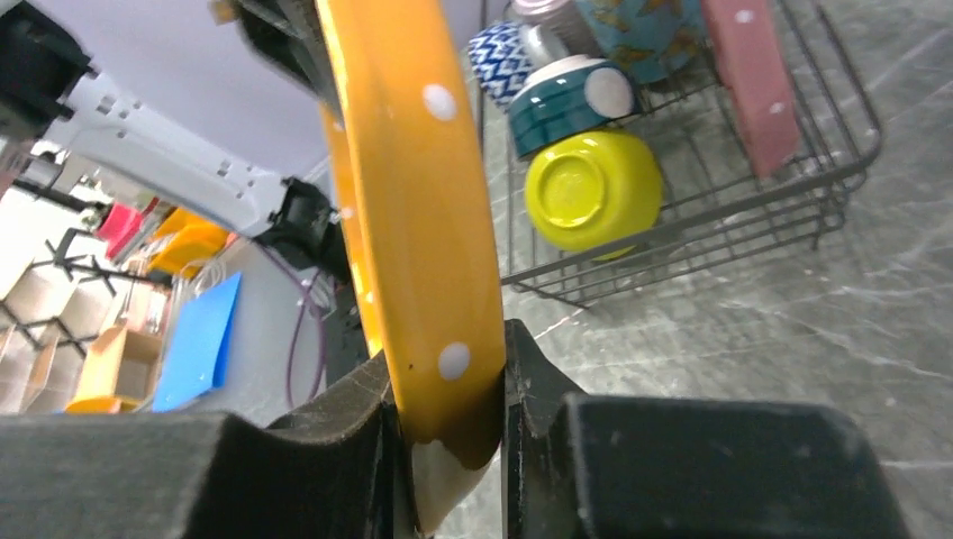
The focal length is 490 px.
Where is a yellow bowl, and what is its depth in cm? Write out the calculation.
Position in the image: (593, 179)
Edges: (527, 211), (657, 166)
Apparent size = √((657 - 527)² + (211 - 166)²) = 138 px
True size ≈ 10.7 cm
Depth = focal length · true size / apparent size = 490 · 10.7 / 138 = 38.0 cm
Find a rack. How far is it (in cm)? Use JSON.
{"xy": [723, 216], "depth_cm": 27.4}
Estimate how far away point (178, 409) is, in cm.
78.0
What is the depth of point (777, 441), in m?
0.032
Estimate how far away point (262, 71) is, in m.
0.725
